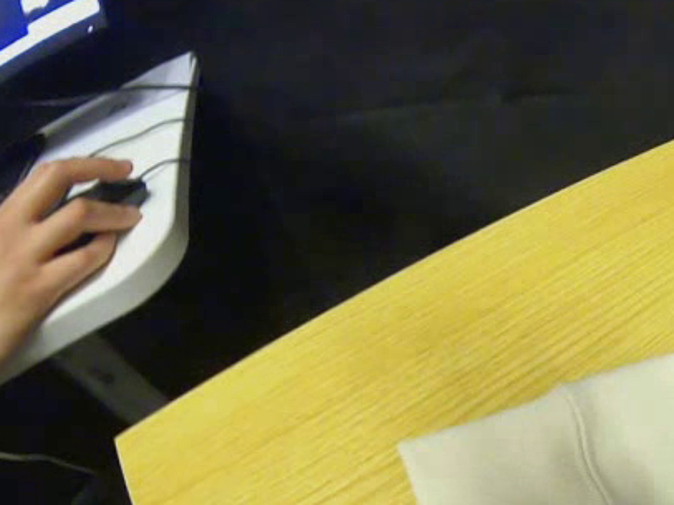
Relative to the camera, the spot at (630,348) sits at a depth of 0.182 meters.
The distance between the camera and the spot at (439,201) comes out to 0.740 meters.
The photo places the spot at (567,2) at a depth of 0.528 meters.
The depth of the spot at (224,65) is 0.657 meters.
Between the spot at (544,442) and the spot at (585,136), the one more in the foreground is the spot at (544,442).
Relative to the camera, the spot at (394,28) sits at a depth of 0.589 meters.
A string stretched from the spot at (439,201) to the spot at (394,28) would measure 0.285 meters.
